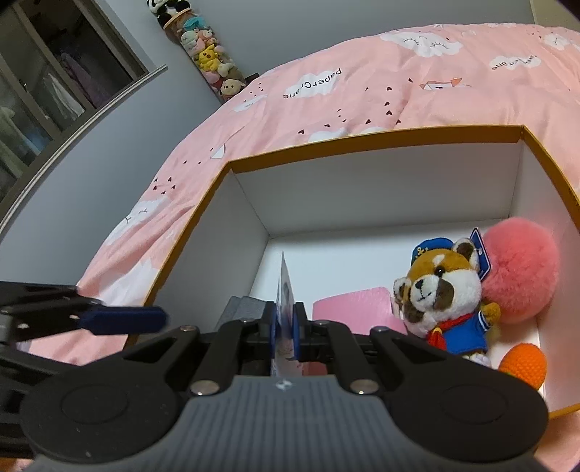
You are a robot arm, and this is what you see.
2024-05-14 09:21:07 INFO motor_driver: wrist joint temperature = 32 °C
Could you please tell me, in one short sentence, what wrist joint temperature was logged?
The logged wrist joint temperature was 32 °C.
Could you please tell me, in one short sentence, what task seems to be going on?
The robot seems to be picking up or putting away items in an open storage box.
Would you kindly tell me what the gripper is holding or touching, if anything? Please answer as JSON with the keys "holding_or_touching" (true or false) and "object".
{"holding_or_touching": true, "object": "a thin, pointed, whitish, shiny item"}
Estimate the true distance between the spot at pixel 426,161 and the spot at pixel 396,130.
Estimated: 40mm.
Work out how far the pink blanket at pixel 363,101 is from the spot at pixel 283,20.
Around 1715mm, point to point.
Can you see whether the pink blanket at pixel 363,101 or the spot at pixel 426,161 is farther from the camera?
The pink blanket at pixel 363,101 is the farther one.
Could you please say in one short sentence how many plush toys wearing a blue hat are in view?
There is one plush toy wearing a blue hat.
